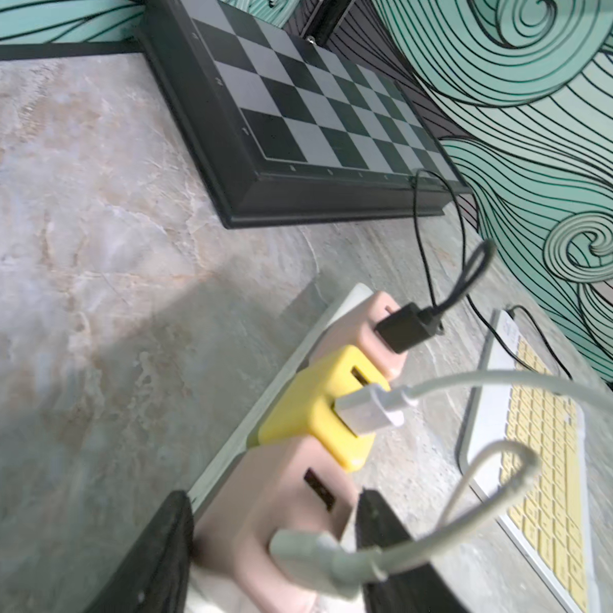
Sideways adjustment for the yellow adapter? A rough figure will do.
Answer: 1 cm right
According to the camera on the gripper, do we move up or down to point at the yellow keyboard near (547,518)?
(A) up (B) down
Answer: B
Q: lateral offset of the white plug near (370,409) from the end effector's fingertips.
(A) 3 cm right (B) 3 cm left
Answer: A
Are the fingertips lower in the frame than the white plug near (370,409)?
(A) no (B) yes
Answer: B
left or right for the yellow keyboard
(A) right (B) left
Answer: A
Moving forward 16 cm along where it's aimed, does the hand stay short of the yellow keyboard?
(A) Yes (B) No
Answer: B
